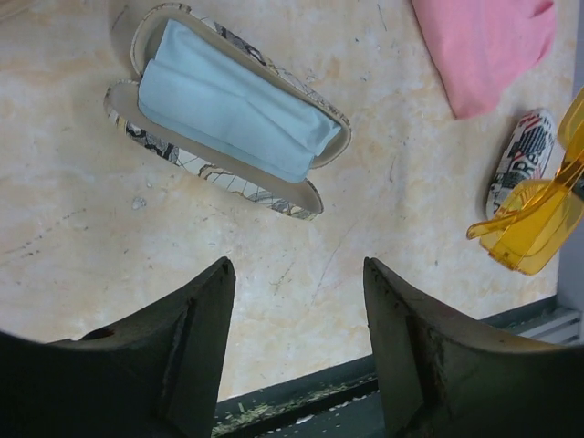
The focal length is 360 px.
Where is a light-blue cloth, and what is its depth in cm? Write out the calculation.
Position in the image: (195, 91)
Opposite edges: (149, 61), (310, 162)
Span in the image = √((310 - 149)² + (162 - 61)²) = 190 px
Real span ≈ 13.2 cm
Depth = focal length · real span / span in the image = 360 · 13.2 / 190 = 25.0 cm
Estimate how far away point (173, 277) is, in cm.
26.0
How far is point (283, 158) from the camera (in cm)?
27.8
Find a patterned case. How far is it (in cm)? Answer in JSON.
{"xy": [235, 184], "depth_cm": 22.3}
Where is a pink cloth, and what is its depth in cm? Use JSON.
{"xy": [484, 43], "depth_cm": 37.3}
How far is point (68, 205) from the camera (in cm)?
22.4
